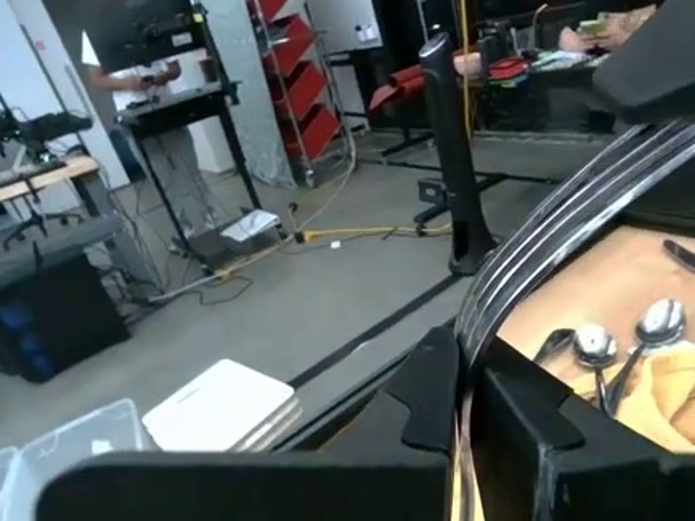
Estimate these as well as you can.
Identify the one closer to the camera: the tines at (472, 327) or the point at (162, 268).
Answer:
the tines at (472, 327)
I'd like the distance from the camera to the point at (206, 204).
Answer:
roughly 4.2m
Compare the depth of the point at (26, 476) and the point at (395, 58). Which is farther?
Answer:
the point at (395, 58)
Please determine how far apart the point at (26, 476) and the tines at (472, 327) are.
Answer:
roughly 2.0m
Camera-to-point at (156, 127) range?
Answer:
roughly 3.6m
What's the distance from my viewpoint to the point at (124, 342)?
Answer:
roughly 3.1m
